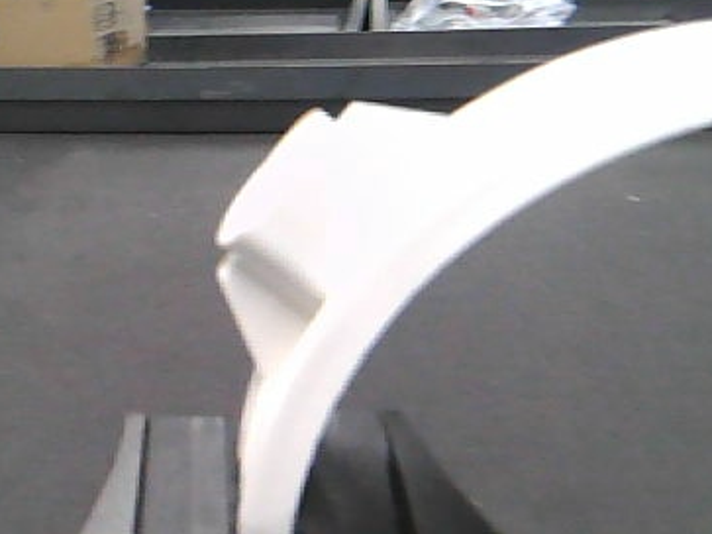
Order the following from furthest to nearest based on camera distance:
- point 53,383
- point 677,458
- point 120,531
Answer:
point 53,383, point 677,458, point 120,531

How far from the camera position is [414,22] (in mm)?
1654

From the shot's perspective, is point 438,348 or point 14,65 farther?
point 14,65

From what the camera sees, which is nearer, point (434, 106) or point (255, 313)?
point (255, 313)

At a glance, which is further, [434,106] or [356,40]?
[356,40]

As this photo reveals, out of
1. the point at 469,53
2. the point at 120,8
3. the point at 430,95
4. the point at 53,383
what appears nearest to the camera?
the point at 53,383

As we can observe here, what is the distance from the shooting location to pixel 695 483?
0.566 metres

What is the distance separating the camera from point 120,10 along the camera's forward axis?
1110 millimetres

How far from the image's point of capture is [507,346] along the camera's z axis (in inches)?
26.90

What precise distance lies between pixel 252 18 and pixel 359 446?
5.668 ft

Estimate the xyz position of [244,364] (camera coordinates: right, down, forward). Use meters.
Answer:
(-0.076, 0.066, 0.658)

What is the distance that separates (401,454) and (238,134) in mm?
966

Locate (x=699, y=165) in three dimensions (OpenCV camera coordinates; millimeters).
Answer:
(320, -96, 953)

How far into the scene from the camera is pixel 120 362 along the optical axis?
0.664m

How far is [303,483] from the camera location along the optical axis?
9.2 centimetres

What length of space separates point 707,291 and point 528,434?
23.1 centimetres

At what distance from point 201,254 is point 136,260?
0.054 meters

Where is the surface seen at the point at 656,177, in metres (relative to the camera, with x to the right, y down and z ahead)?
(0.275, -0.083, 0.933)

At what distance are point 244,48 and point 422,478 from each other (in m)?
1.222

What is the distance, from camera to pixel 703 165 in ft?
3.127

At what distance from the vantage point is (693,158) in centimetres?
97.3

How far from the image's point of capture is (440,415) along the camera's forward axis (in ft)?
2.024
